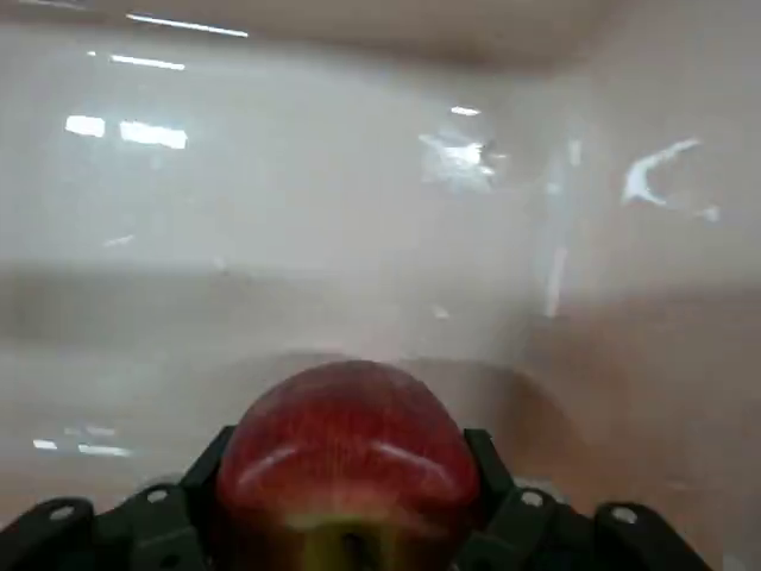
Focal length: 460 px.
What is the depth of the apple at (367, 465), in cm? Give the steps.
True span ≈ 6.1 cm
Edges: (221, 465), (475, 465)
Apparent span = 475 - 221 = 254 px
Depth = focal length × true span / apparent span = 460 × 6.1 / 254 = 11.0 cm
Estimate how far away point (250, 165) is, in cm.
18.3
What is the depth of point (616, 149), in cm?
18.0
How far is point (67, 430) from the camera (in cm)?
19.3
